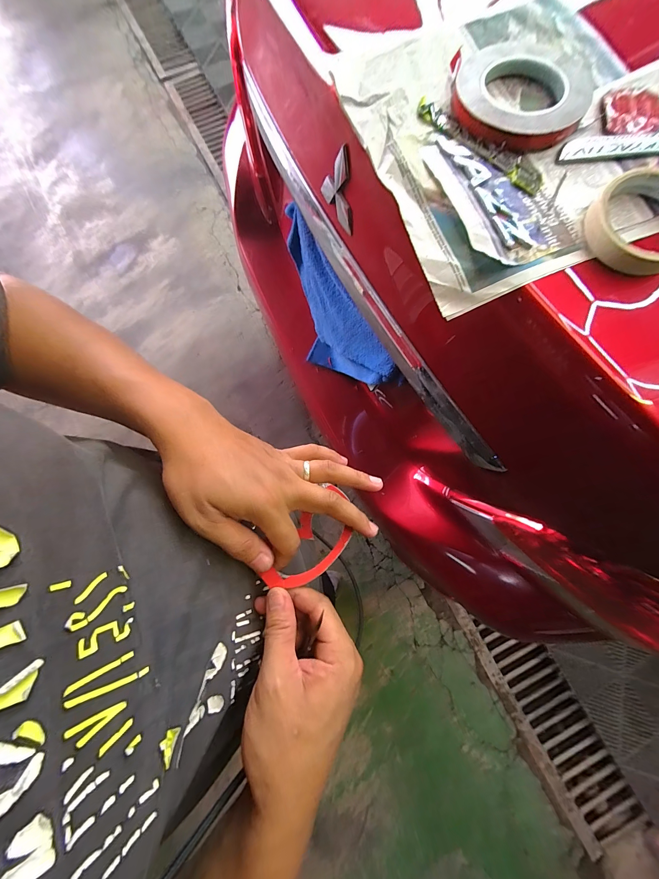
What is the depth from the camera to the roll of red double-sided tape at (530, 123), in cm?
30.4
